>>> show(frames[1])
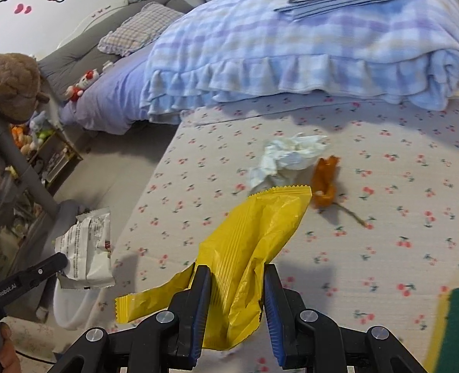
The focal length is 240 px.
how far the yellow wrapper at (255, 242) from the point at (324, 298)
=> Around 11.4 centimeters.
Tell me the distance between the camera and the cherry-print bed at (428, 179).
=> Around 19.8 centimeters.
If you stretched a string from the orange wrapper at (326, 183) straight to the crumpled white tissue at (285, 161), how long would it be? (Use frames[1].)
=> Around 5.1 centimeters.
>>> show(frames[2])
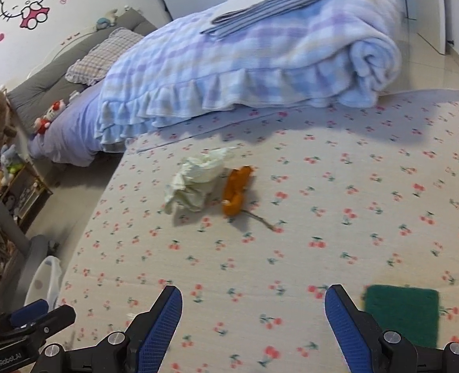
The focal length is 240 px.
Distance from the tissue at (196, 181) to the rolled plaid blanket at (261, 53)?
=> Around 19.4 centimeters.
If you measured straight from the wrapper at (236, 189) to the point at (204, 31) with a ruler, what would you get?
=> Around 26.5 centimeters.
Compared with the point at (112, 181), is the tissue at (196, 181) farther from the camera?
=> No.
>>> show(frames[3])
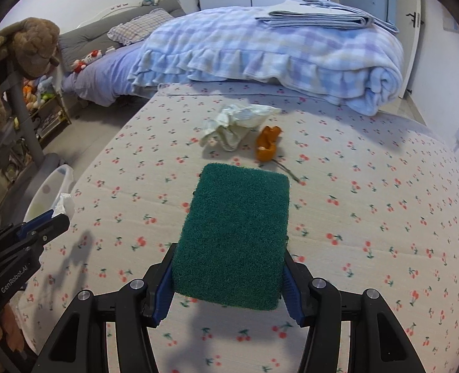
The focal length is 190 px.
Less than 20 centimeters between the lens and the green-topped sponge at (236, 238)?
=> Yes.
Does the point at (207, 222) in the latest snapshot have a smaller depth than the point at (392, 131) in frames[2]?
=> Yes.
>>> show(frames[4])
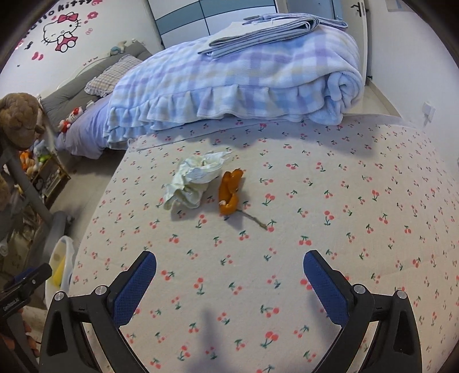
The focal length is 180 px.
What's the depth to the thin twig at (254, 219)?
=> Around 20.1 centimeters.
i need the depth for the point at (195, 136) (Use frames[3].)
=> Around 27.5 centimeters.
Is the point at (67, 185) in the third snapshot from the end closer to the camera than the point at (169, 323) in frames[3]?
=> No.
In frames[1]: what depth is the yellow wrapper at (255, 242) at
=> Around 11.9 centimeters.
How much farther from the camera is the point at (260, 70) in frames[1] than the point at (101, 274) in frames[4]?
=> 13.2 centimeters.
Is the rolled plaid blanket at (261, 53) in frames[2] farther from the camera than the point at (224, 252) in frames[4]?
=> Yes.
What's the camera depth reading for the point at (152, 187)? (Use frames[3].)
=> Around 22.2 centimeters.
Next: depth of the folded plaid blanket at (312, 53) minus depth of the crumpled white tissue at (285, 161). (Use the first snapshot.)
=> Around 4.1 centimeters.
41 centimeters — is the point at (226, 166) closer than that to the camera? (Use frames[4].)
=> Yes.
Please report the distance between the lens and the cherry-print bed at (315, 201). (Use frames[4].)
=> Around 19.7 centimeters.
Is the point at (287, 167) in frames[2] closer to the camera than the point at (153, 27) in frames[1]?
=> Yes.
